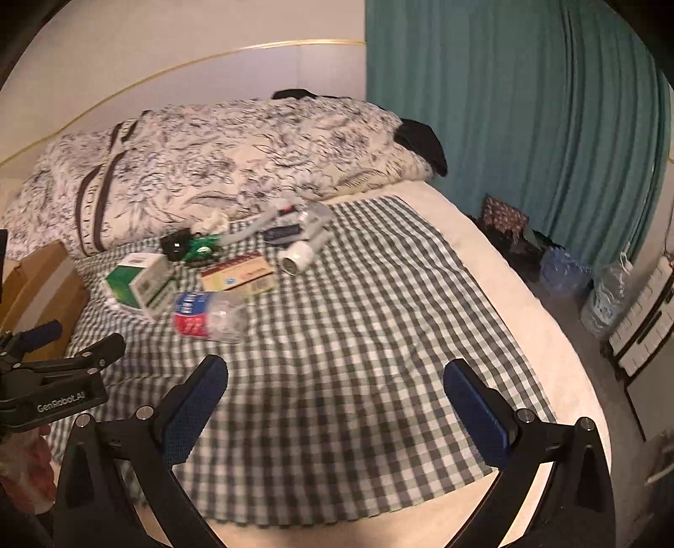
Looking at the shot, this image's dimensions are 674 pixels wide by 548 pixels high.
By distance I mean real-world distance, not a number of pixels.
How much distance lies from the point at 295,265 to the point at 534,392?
35.8cm

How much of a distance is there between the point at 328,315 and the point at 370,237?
0.171 m

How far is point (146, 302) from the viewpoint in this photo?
30.2 cm

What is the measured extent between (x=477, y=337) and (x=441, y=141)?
1.395 meters

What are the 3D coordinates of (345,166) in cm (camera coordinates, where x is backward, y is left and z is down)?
(-59.5, -1.9, -28.6)

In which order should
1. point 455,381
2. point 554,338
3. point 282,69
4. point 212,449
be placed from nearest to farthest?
point 455,381 < point 212,449 < point 554,338 < point 282,69

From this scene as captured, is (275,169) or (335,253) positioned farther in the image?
(275,169)

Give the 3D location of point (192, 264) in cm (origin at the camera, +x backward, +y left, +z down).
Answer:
(-42.4, 26.5, -3.4)

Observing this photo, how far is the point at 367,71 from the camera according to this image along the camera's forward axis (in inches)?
37.96

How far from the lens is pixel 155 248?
479mm

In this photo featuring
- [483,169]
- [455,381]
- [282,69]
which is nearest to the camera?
[455,381]

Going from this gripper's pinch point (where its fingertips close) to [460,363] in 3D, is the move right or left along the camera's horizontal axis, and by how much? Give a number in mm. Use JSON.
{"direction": "right", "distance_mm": 50}

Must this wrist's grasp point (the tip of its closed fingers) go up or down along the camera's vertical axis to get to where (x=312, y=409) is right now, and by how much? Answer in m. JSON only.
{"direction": "down", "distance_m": 0.085}

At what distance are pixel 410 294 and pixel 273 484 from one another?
0.908ft

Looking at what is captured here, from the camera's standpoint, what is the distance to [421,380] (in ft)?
0.786

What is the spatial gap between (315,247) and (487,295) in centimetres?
27.3

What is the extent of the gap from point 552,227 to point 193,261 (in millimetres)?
2350

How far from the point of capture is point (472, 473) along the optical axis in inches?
6.24

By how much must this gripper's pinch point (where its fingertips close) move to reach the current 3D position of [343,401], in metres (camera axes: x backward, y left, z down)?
(-0.104, -0.005, 0.078)

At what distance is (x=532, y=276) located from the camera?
1.291m

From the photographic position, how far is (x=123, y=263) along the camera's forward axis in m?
0.311

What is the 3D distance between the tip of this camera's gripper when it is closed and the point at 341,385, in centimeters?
13.8

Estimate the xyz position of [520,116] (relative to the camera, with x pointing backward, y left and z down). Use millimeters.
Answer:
(-1113, -1201, -1091)

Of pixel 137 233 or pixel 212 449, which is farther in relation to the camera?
pixel 137 233

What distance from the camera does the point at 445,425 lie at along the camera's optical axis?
20.0 cm

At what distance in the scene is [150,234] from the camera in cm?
48.9

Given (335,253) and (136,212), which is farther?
(136,212)
